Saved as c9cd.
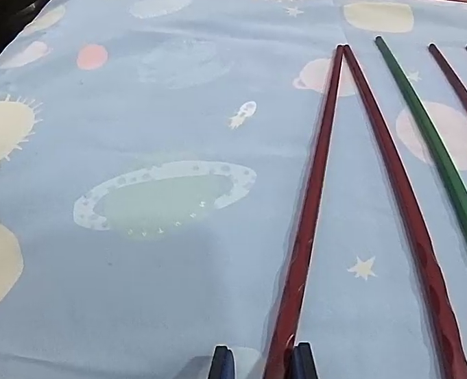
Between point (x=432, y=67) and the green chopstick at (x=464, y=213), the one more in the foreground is the green chopstick at (x=464, y=213).
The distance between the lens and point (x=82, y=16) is 29.6 centimetres.
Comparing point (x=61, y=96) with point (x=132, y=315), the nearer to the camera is point (x=132, y=315).
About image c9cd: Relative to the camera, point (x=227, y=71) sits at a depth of 22.5 centimetres.
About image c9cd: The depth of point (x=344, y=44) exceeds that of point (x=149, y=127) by 4.1 centimetres.
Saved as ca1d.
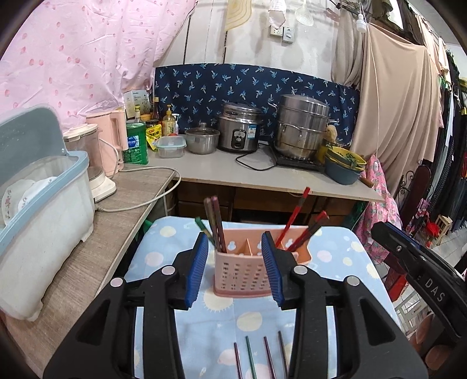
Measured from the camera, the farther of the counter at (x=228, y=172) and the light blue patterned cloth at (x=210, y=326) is the counter.
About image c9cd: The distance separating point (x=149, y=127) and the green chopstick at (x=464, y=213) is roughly 14.5 centimetres.
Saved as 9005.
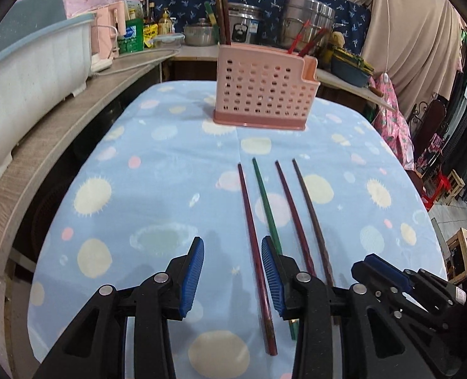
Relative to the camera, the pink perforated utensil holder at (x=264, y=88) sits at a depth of 28.4 centimetres.
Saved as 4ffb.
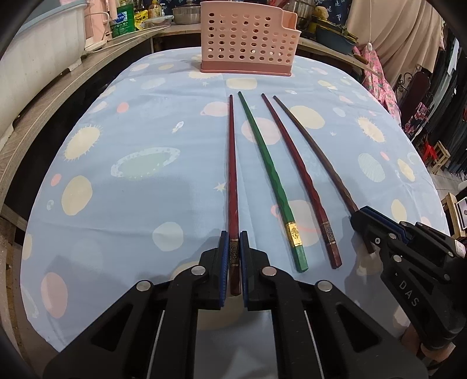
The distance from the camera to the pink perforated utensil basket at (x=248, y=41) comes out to 23.4 centimetres.
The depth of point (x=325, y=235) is 13.2 centimetres.
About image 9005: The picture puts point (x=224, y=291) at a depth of 16.3 centimetres.
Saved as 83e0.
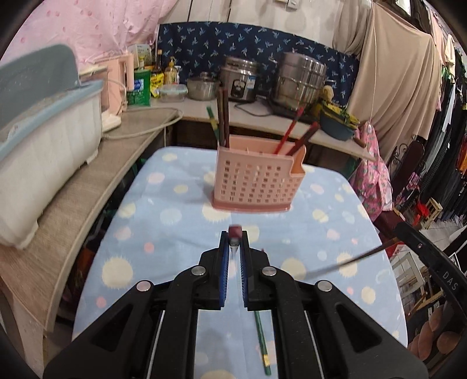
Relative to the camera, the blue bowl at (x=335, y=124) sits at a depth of 78.0 centimetres.
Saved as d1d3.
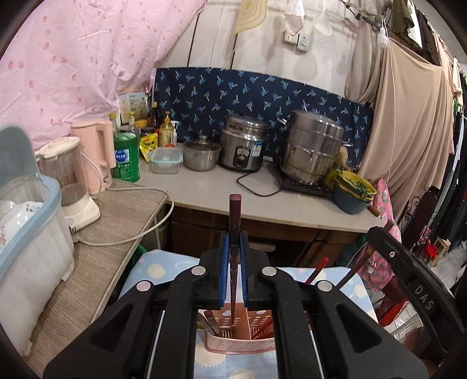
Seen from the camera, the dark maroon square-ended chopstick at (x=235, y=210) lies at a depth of 10.9 centimetres.
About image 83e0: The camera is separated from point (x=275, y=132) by 72.1 centimetres.
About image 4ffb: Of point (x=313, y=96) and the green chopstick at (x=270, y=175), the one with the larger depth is point (x=313, y=96).
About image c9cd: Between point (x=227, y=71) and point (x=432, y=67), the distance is 11.9 centimetres.
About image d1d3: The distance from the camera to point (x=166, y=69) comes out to 87.1 centimetres.
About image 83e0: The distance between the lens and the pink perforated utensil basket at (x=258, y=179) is 33.7 centimetres.
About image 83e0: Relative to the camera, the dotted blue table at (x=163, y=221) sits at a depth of 33.5 centimetres.
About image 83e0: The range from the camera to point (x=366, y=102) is 92.1 centimetres.
